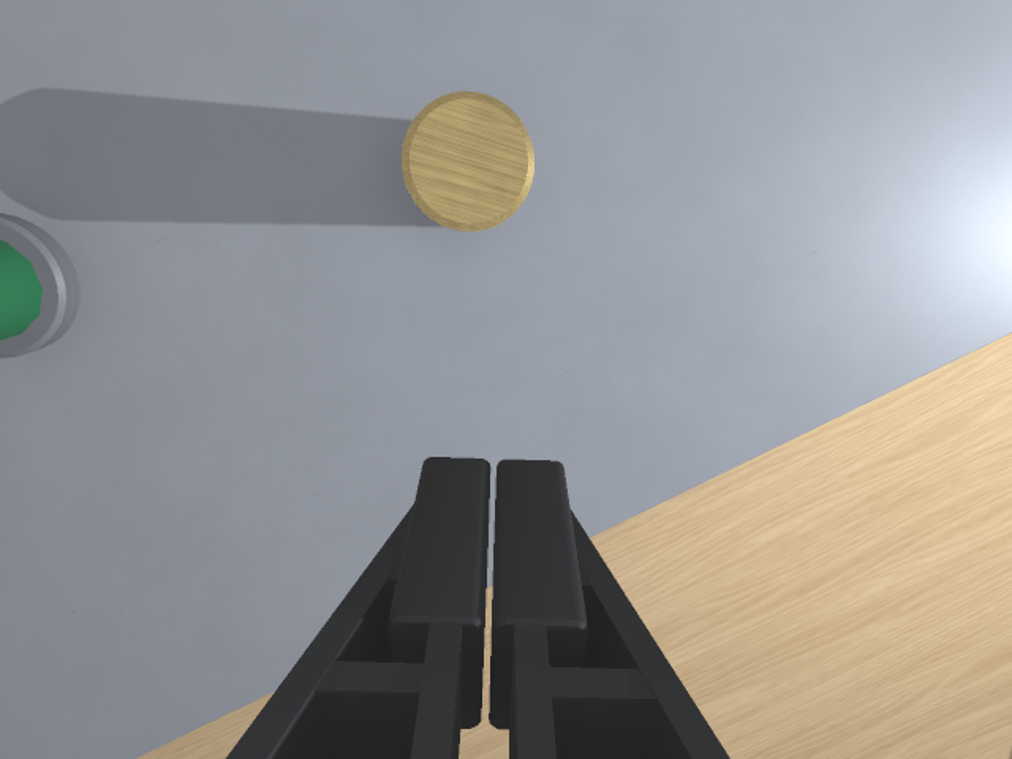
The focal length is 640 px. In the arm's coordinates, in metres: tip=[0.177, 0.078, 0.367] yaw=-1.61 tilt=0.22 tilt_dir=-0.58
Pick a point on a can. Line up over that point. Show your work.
Can: at (467, 162)
Where the gripper would land: (441, 281)
Error right in the picture ≈ 0.009 m
Error up in the picture ≈ 0.069 m
Picture right, in the arm's axes = (cos(yaw), sin(yaw)) = (cos(-1.61), sin(-1.61)) = (-0.039, -0.999)
Picture up, in the arm's axes = (-sin(yaw), cos(yaw)) = (0.999, -0.039)
Move = error right · picture right + error up · picture up = 0.009 · (-0.039, -0.999) + 0.069 · (0.999, -0.039) = (0.069, -0.012) m
Target = tip + move = (0.177, 0.078) + (0.069, -0.012) = (0.246, 0.066) m
Distance to move = √(0.069² + (-0.012)²) = 0.070 m
Lined up before the move (within 0.02 m)? 0.070 ≥ 0.02, so no
